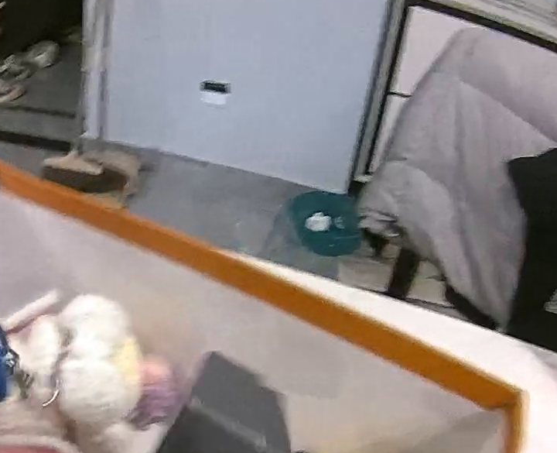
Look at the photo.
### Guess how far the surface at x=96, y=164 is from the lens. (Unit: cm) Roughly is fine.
approximately 178 centimetres

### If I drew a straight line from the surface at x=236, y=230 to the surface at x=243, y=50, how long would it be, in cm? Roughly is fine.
approximately 55 centimetres

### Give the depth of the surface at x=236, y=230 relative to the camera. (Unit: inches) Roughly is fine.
approximately 66 inches

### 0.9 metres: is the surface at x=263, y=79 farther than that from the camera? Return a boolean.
true

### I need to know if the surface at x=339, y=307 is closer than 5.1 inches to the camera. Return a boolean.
false

